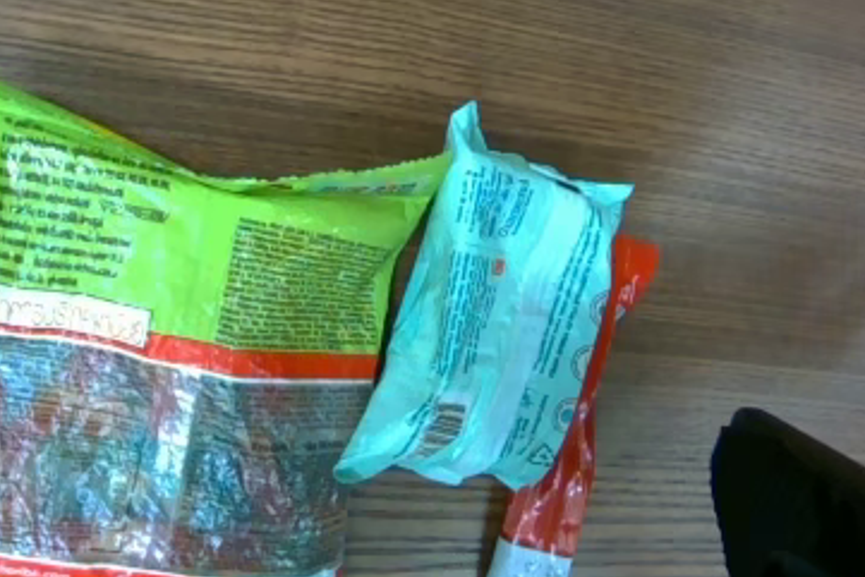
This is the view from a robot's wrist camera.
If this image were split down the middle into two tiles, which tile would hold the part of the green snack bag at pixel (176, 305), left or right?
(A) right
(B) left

B

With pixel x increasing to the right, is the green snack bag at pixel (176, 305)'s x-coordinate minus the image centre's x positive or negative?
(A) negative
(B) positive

A

